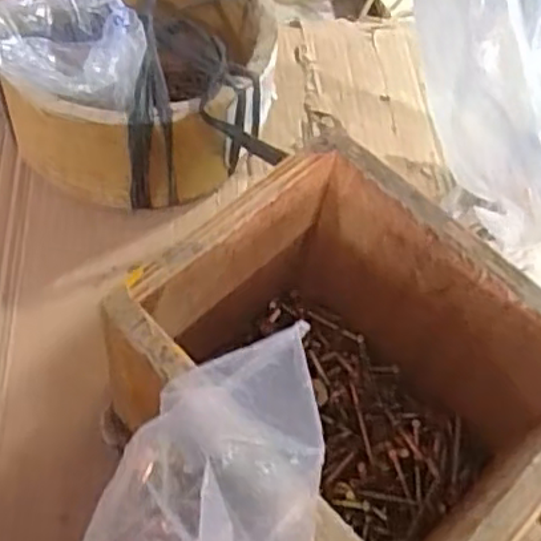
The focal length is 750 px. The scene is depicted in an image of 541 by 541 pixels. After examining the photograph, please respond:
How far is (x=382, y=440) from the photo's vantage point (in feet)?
1.692

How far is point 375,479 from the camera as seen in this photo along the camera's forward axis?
19.99 inches

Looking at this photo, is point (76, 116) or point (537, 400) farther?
point (76, 116)

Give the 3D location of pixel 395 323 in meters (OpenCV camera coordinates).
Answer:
(0.083, 0.035, 0.515)

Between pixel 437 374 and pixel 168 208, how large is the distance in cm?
24.7

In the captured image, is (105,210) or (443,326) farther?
(105,210)

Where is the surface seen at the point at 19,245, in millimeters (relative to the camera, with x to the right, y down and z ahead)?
(-204, -20, 596)

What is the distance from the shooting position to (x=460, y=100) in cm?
46.1

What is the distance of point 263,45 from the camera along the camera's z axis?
1.901 ft

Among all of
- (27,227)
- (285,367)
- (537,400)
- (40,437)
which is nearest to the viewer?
(285,367)

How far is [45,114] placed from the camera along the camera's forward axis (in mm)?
535

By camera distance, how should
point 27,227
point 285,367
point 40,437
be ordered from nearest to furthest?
1. point 285,367
2. point 40,437
3. point 27,227

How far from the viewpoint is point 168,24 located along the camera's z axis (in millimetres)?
586

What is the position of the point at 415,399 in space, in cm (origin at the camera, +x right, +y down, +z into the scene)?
(10.0, 8.8, 54.1)

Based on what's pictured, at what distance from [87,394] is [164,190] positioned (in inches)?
6.67

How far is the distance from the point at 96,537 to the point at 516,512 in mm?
189

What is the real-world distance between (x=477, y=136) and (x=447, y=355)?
14.1 cm

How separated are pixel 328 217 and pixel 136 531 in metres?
0.230

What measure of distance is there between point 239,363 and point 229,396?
1.7 centimetres

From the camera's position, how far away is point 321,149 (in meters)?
0.446

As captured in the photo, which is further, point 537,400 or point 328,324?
point 328,324

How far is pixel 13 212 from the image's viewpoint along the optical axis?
611 millimetres

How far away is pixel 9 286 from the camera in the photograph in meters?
0.574
